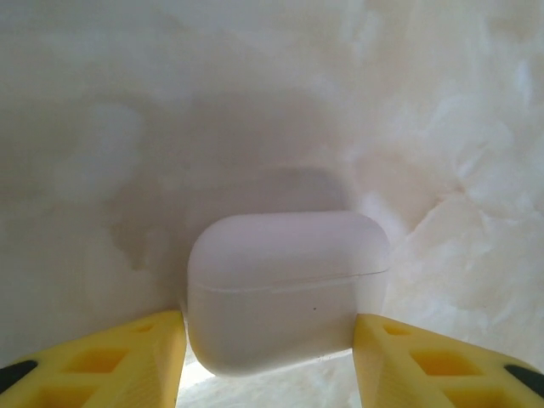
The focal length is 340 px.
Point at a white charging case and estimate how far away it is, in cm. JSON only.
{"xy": [280, 282], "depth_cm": 7.9}
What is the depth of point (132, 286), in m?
0.09
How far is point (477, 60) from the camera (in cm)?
12.1
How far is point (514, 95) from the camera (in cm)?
13.3
